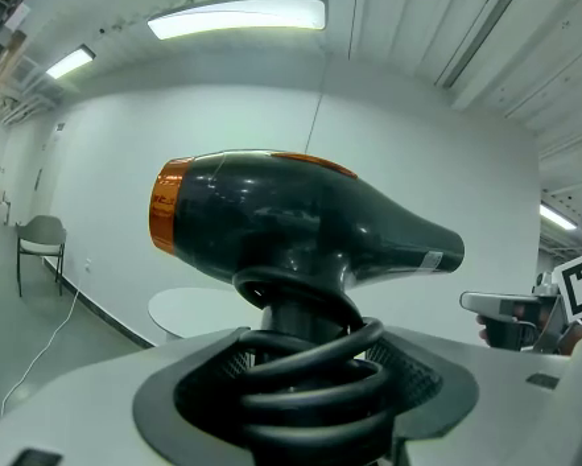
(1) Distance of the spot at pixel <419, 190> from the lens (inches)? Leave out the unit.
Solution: 43.8
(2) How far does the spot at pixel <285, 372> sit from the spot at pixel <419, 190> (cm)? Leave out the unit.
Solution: 136.1
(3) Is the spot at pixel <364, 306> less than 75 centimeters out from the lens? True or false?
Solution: False.
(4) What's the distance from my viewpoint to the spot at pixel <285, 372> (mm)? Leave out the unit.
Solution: 76
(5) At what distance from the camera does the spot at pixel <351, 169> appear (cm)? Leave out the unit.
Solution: 117.4
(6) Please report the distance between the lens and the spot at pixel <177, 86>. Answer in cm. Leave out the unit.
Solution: 141.1
